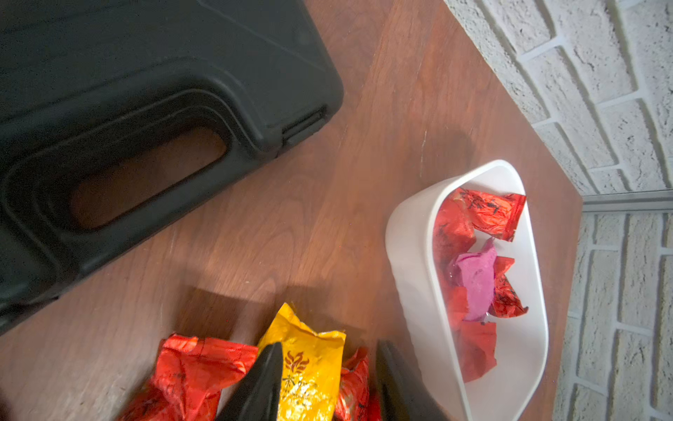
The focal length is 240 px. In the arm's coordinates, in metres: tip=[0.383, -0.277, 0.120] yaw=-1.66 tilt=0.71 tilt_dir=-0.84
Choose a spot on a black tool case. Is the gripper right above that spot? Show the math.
Black tool case: at (144, 73)
Going straight down, the gripper lands at: (263, 288)
Gap right in the image ≈ -0.067 m
Gap up in the image ≈ 0.108 m
Image right, in the arm's axes = (cos(yaw), sin(yaw)) = (cos(-1.66), sin(-1.66)) = (-0.089, -0.996)
Image up, in the arm's axes = (-sin(yaw), cos(yaw)) = (0.996, -0.089)
Move = gap right × image right + gap up × image up = -0.067 × (-0.089, -0.996) + 0.108 × (0.996, -0.089) = (0.114, 0.057) m
Goal = tip + move = (0.383, -0.277) + (0.114, 0.057) = (0.497, -0.220) m
Distance to move = √(0.114² + 0.057²) = 0.127 m
Lined up (within 0.02 m)? 0.127 ≥ 0.02, so no
